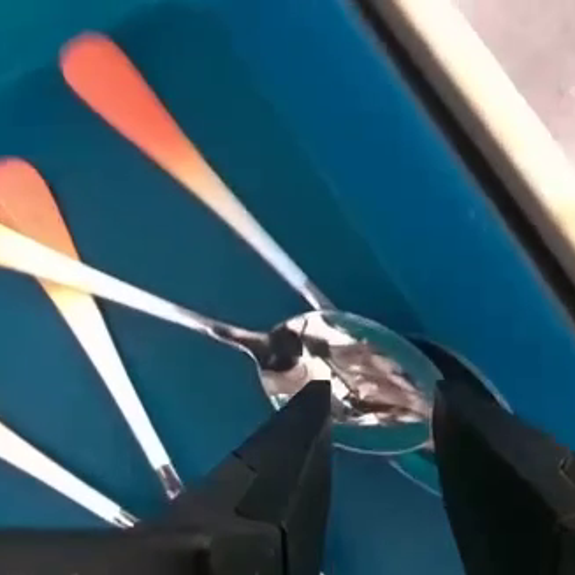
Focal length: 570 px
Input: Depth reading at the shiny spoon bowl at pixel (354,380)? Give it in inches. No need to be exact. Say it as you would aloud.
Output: six inches
